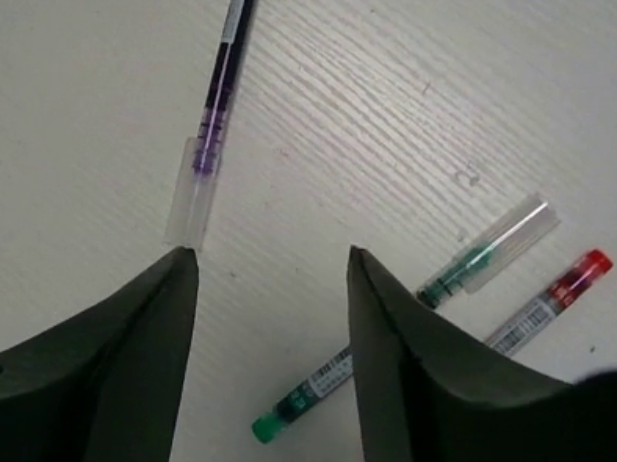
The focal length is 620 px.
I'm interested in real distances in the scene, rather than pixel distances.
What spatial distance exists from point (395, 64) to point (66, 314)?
169 millimetres

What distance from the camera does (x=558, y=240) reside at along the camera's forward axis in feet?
0.774

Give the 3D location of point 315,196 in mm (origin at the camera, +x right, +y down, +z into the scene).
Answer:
(3, -14, 245)

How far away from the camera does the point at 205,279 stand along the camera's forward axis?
0.249 meters

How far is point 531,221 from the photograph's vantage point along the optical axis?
237mm

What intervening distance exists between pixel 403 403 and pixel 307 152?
0.169 m

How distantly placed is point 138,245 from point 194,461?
0.293 ft

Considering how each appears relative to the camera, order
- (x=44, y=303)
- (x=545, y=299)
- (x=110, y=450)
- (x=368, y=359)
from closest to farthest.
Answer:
(x=110, y=450) → (x=368, y=359) → (x=545, y=299) → (x=44, y=303)

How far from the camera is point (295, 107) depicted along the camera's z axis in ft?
0.806

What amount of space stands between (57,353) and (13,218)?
0.642 feet

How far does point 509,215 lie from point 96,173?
168 mm

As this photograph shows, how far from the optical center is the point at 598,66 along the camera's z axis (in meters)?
0.235

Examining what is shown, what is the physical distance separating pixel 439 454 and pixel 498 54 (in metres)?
0.206

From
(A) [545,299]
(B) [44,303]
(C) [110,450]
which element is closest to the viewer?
(C) [110,450]

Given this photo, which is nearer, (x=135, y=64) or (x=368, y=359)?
(x=368, y=359)

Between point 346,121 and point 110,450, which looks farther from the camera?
point 346,121

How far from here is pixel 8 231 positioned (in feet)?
0.841

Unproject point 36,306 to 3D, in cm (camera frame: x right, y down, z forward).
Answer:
(-11.3, 3.1, 25.5)

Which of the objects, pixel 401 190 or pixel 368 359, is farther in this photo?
pixel 401 190

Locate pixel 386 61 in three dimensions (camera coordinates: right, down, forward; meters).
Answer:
(0.031, -0.068, 0.243)

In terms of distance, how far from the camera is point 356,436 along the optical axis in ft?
0.795

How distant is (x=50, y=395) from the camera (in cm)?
6.6

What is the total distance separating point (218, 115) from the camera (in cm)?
24.4
